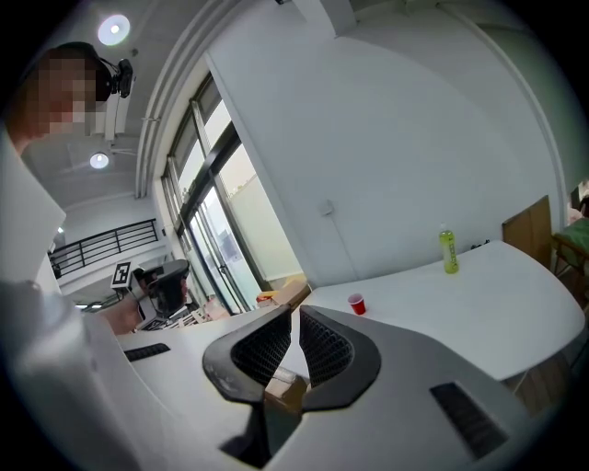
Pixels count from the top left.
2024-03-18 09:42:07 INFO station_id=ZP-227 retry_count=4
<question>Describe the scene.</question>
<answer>A black two-jawed gripper points toward a white table in a bright room with white walls and tall windows. A small red cup and a yellow-green bottle stand on the table. On the left is a person wearing headgear, with their face pixelated, and a railing is visible in the background.</answer>
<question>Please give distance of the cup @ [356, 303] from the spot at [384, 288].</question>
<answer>around 240 mm</answer>
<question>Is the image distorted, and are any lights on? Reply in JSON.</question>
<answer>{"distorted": true, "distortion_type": "fisheye", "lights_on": true}</answer>
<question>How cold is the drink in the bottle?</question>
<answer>I can't tell the drink's temperature from a photo.</answer>
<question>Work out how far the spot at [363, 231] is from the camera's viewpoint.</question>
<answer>around 803 mm</answer>
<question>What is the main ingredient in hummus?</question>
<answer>Chickpeas</answer>
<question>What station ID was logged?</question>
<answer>The logged station ID is ZP-227.</answer>
